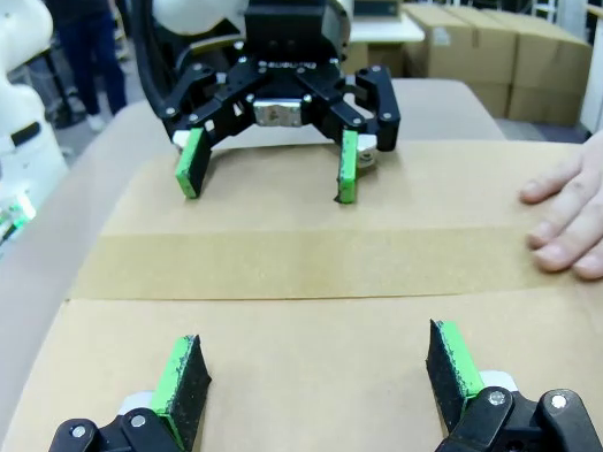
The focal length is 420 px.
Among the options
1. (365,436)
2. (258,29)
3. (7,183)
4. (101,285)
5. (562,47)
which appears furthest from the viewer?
(562,47)

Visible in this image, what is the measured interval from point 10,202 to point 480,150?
69.9 cm

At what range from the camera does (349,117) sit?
0.24m

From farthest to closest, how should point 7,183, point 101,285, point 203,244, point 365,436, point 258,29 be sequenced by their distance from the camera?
1. point 7,183
2. point 258,29
3. point 203,244
4. point 101,285
5. point 365,436

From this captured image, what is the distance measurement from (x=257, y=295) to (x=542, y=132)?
2.60 metres

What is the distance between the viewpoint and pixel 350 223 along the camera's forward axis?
0.21 meters

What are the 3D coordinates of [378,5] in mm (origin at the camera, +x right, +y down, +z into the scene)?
(251, -729, 1232)

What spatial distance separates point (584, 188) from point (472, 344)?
128mm

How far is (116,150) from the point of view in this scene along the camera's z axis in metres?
0.55

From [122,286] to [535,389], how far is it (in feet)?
0.57

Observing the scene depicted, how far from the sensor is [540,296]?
157 millimetres

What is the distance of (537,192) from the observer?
21.4 centimetres

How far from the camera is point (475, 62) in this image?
2.15 metres

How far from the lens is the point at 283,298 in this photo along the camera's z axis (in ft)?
0.55

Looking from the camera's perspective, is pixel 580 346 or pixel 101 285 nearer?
pixel 580 346

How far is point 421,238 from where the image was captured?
0.20 metres

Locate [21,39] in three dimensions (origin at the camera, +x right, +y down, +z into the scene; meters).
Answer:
(-0.445, -0.303, 0.515)

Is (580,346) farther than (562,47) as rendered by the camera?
No

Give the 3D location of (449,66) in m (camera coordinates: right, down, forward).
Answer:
(0.842, -0.919, 2.174)

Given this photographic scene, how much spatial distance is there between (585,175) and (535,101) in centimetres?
251.9

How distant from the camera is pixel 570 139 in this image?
215.1 cm

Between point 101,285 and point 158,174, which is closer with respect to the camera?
point 101,285

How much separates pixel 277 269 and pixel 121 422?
0.345 ft
